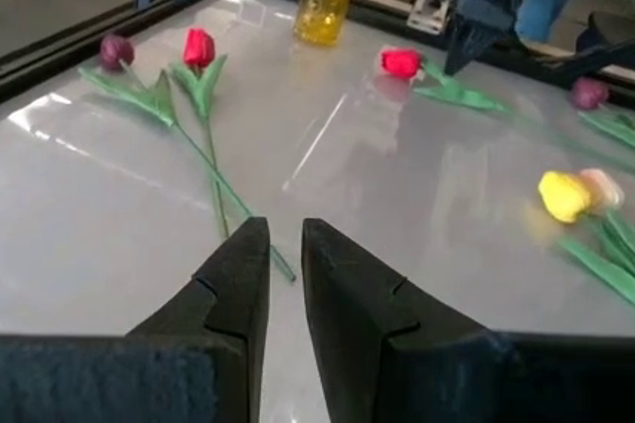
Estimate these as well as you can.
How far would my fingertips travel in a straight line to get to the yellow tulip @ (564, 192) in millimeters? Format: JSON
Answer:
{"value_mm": 397}
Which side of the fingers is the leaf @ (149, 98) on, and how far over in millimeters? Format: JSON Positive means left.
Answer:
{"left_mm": 101}
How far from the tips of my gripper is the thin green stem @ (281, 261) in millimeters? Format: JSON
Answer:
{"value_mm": 222}
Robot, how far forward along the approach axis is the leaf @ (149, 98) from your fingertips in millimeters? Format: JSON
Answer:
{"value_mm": 338}
